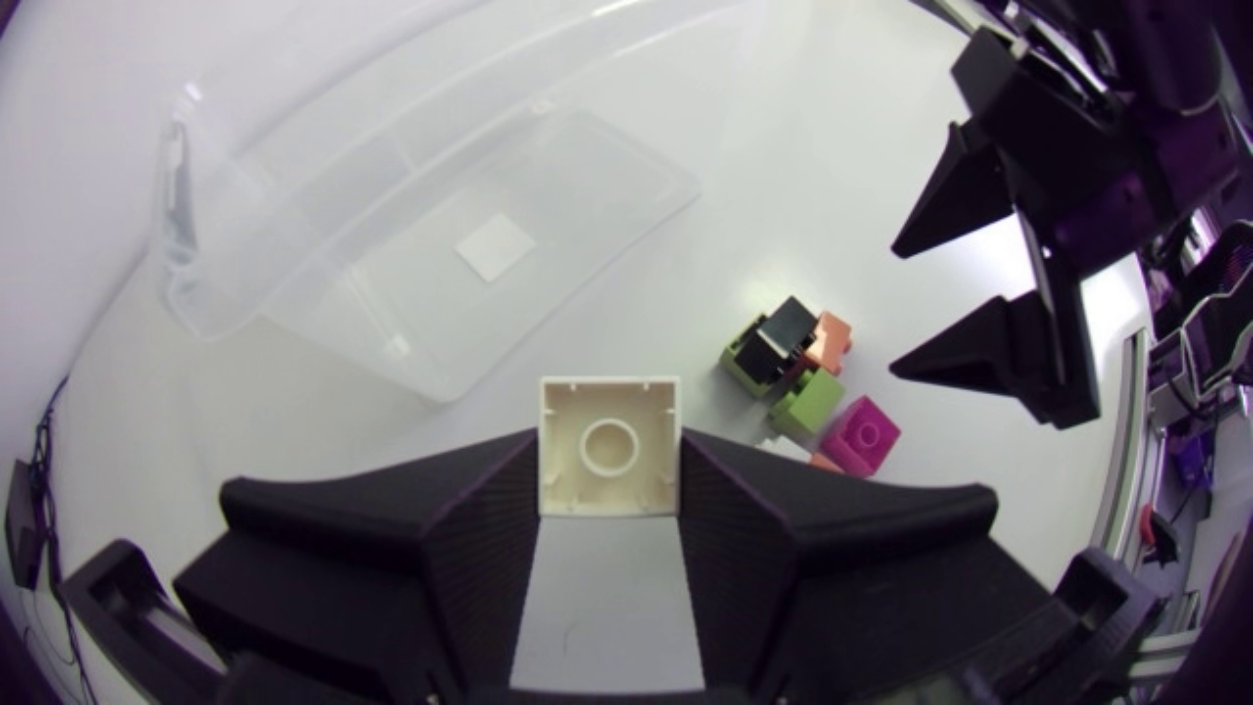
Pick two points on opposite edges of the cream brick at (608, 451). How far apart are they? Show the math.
True size: about 3.2 cm
Opposite edges: (608, 378), (608, 516)
Apparent size = 516 - 378 = 138 px
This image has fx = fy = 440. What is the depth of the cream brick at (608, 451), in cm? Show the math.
Depth = focal length * true size / apparent size = 440 * 3.2 / 138 = 10.2 cm
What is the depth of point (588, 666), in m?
0.170
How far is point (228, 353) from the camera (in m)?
0.249
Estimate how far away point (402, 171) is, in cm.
8.7
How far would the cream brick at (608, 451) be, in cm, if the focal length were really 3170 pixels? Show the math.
Depth = focal length * true size / apparent size = 3170 * 3.2 / 138 = 73.5 cm
